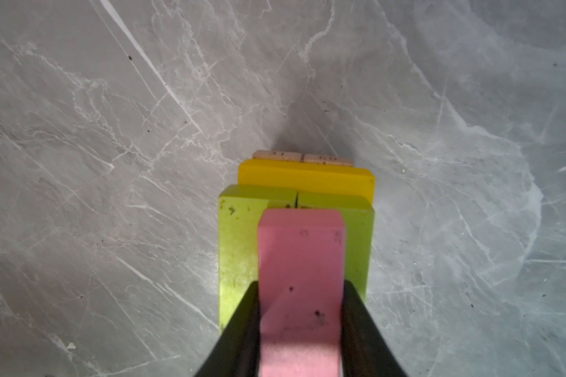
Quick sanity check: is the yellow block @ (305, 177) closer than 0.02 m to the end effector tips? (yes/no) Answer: No.
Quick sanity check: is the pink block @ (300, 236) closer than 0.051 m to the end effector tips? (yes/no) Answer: Yes.
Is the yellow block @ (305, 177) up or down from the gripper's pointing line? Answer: Up.
